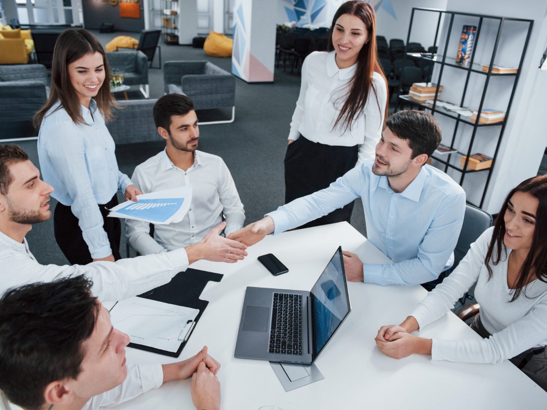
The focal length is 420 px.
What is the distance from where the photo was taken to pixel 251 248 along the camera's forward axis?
2.01 m

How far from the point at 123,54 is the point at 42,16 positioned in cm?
1105

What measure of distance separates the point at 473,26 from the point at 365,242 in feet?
8.77

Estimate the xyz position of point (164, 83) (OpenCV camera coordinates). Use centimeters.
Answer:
(-180, -201, 686)

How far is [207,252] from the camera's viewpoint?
5.53ft

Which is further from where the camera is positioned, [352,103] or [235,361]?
[352,103]

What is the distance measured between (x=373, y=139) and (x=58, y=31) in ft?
33.2

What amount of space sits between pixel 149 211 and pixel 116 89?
484cm

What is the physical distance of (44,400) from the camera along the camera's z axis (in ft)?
2.93

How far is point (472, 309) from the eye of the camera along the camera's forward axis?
194 cm

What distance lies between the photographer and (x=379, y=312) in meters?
1.66

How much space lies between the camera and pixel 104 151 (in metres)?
2.02

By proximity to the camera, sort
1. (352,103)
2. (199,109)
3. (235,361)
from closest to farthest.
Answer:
(235,361), (352,103), (199,109)

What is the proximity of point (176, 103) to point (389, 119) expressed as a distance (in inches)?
44.8

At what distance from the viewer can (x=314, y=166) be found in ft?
8.83

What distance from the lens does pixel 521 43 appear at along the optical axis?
11.2 feet

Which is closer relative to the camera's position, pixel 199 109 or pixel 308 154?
pixel 308 154

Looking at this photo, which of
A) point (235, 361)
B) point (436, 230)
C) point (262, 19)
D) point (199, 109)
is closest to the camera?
point (235, 361)

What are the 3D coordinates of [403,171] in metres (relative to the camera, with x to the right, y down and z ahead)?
(0.61, -0.16, 1.98)

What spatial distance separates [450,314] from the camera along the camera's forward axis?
5.57ft

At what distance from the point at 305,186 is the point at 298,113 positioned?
511 mm

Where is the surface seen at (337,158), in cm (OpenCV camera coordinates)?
(40, -29, 261)

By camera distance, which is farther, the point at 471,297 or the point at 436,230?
the point at 471,297
